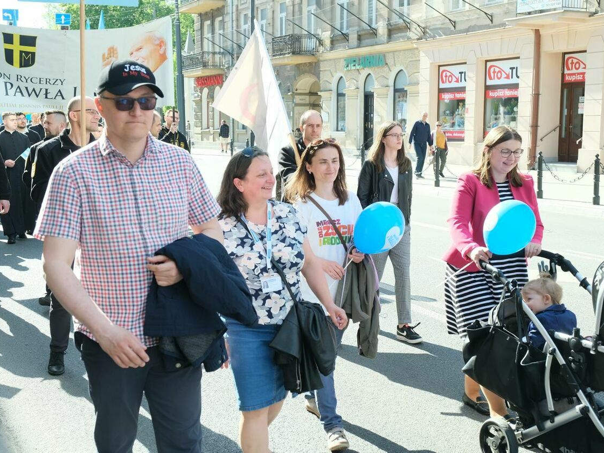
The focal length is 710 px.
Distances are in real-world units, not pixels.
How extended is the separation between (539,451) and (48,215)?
2.87 m

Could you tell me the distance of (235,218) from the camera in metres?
3.49

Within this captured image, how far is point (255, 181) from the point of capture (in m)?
3.49

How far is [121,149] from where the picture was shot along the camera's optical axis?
8.75ft

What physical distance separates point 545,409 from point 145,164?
2.20 m

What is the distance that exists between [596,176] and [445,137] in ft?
35.7

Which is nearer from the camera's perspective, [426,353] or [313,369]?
[313,369]

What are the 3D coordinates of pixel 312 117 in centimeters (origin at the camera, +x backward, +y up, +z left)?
(-622, 96, -9)

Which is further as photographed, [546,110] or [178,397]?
[546,110]

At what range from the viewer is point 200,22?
161 feet

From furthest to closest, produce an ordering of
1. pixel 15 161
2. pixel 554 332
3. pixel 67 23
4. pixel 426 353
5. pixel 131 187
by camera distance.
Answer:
pixel 67 23 → pixel 15 161 → pixel 426 353 → pixel 554 332 → pixel 131 187

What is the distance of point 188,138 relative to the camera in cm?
4780

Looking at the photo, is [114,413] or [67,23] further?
[67,23]

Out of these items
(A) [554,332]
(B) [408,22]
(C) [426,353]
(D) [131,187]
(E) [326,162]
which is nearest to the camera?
(D) [131,187]

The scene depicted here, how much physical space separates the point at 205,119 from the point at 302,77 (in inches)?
574

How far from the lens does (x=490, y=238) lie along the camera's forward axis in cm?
392

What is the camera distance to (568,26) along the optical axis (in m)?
21.2

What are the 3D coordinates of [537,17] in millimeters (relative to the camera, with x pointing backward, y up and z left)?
(-20752, 6137, -6928)

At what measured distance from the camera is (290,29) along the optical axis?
36595 millimetres

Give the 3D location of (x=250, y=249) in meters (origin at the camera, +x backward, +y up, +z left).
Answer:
(-3.41, -0.11, 0.25)

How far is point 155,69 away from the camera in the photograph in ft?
27.6

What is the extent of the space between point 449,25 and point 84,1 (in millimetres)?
23358

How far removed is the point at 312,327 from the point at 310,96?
34.6m
